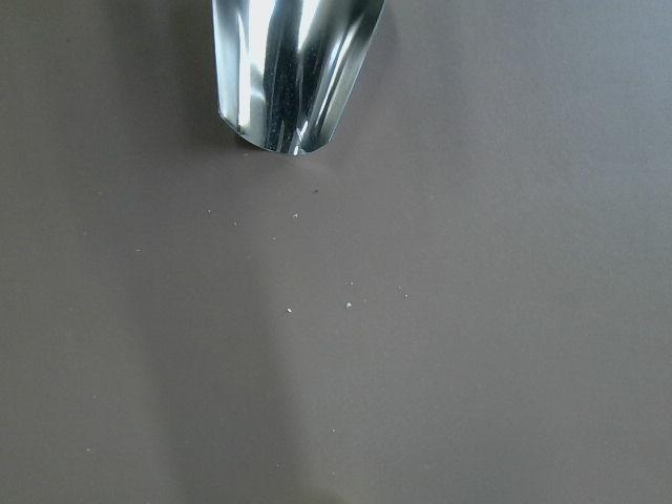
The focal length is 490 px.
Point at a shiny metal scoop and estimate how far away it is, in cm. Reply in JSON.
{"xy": [294, 68], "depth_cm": 28.5}
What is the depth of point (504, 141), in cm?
30.7
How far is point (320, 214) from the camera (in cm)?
31.4
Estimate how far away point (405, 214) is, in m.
0.313
